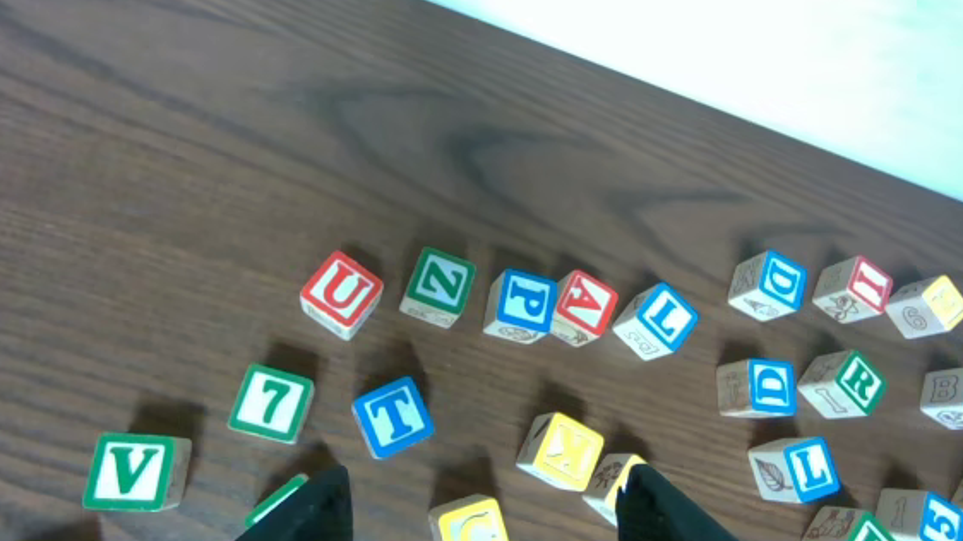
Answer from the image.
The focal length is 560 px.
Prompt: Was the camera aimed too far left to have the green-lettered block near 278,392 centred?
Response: no

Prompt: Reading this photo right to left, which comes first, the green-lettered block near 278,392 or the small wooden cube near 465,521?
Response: the small wooden cube

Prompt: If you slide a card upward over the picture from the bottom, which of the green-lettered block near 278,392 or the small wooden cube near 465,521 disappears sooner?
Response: the small wooden cube

